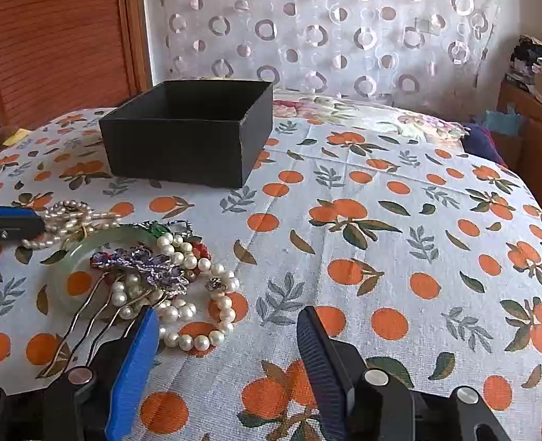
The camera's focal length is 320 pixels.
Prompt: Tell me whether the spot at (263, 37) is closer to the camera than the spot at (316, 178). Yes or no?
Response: No.

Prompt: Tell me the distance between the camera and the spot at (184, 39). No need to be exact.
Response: 1984 mm.

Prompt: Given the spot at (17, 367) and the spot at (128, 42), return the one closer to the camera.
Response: The spot at (17, 367).

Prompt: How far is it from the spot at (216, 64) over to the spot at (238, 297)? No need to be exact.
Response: 2244 mm.

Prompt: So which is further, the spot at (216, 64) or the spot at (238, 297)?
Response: The spot at (216, 64).

